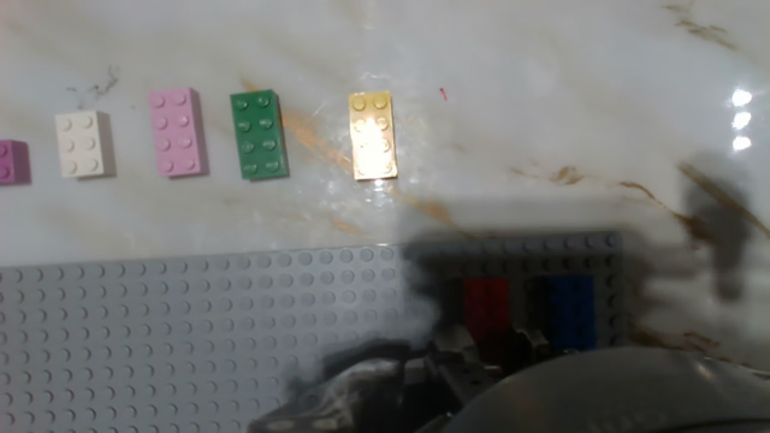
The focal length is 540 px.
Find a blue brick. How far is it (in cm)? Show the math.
Pixel: (573, 309)
Endpoints: (548, 313), (595, 311)
Apparent size = √((595 - 548)² + (313 - 311)²) = 47 px
Real size ≈ 1.7 cm
Depth = focal length · real size / apparent size = 540 · 1.7 / 47 = 19.5 cm
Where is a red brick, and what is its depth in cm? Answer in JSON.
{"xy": [489, 304], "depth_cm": 20.8}
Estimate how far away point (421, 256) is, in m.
0.213
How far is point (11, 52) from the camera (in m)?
0.212
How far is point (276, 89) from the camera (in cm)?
21.3
